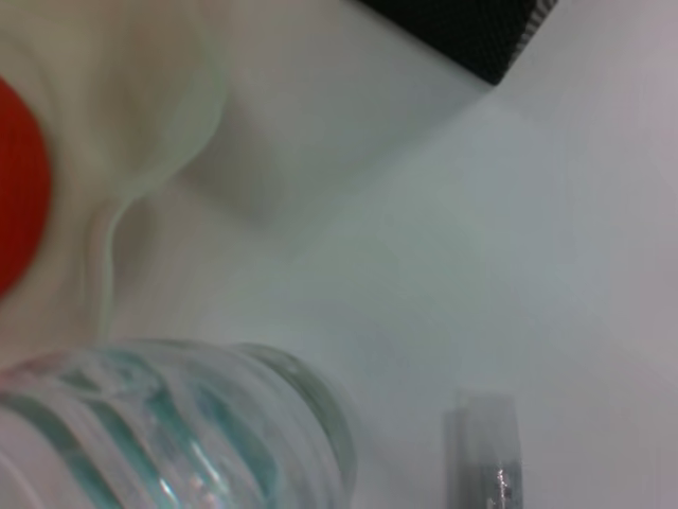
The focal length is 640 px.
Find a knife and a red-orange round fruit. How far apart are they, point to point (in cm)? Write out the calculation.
Knife: at (482, 452), depth ~ 19.3 cm
Red-orange round fruit: at (18, 197), depth ~ 19.3 cm
Gap across the image ~ 15.7 cm
Depth gap = 19.3 - 19.3 = 0.0 cm
Straight-line distance = sqrt(gap across the image**2 + depth gap**2) = sqrt(15.7**2 + 0.0**2) = 15.7 cm
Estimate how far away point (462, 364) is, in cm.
19.7
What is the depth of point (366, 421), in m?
0.197
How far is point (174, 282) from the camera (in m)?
0.207
